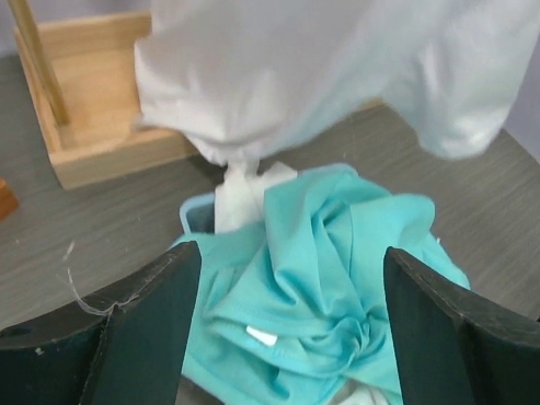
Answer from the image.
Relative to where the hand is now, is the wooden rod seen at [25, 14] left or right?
Left.
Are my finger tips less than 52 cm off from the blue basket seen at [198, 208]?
Yes.
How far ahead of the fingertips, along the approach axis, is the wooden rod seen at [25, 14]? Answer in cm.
32.1 cm.
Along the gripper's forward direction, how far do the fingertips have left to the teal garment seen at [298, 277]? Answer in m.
0.080 m.
